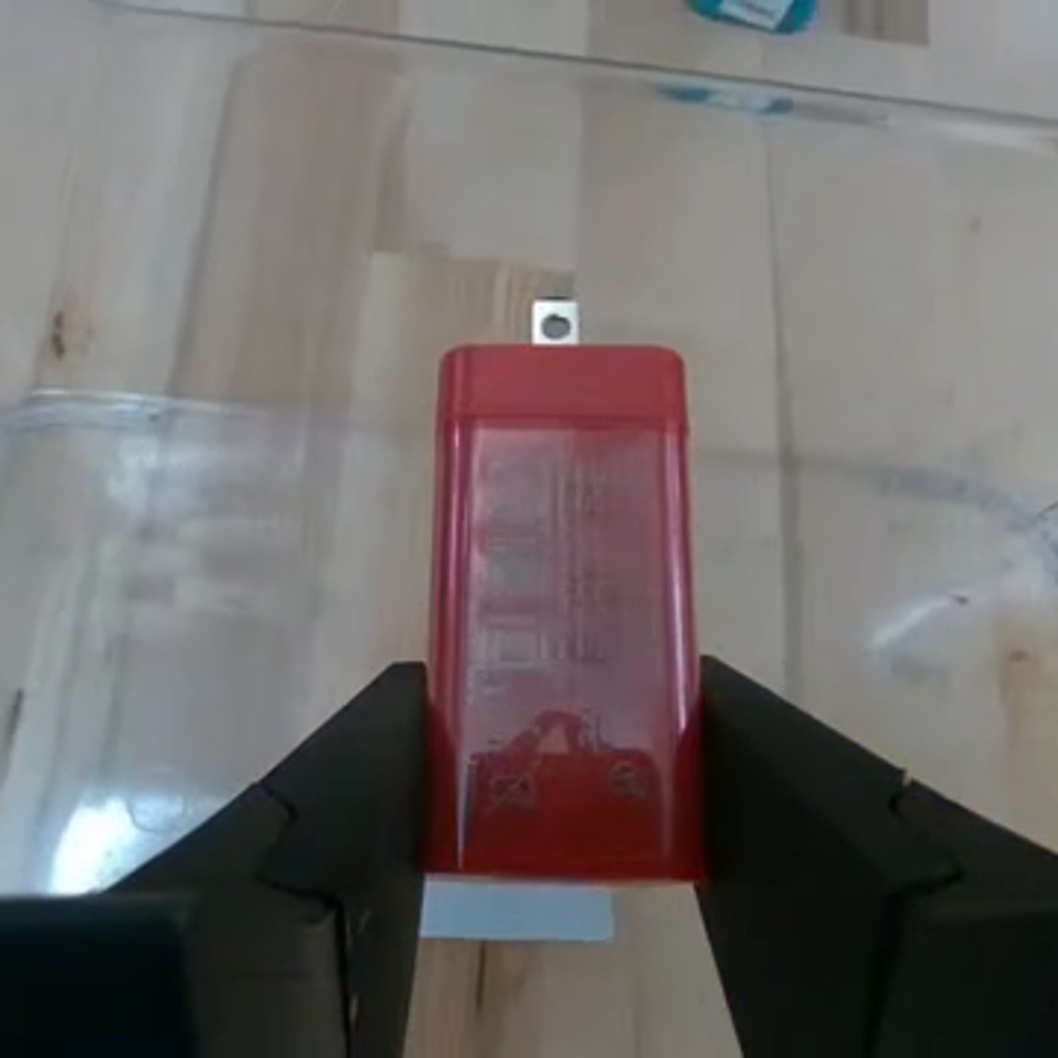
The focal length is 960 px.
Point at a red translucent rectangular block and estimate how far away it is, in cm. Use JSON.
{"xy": [565, 665], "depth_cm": 9.7}
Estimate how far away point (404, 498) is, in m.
0.19
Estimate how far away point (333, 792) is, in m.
0.07
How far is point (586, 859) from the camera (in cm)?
9.0
